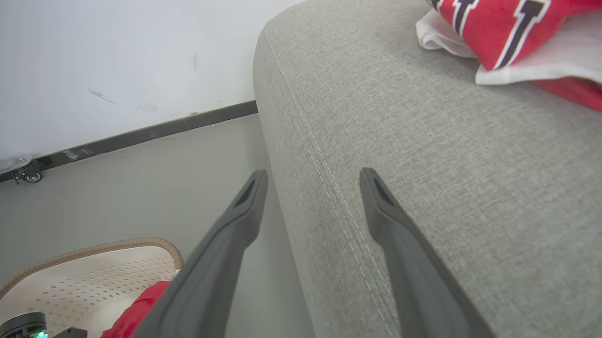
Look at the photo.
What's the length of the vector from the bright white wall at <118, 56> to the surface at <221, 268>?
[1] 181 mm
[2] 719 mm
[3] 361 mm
2
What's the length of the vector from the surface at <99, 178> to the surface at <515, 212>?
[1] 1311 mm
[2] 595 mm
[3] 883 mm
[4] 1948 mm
3
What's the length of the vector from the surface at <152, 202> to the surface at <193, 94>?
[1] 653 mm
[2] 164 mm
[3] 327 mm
3
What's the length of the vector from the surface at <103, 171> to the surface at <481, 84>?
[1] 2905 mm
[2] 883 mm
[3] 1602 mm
2
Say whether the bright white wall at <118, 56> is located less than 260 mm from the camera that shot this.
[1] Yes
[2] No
2
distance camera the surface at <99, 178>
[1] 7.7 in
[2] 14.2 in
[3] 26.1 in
3
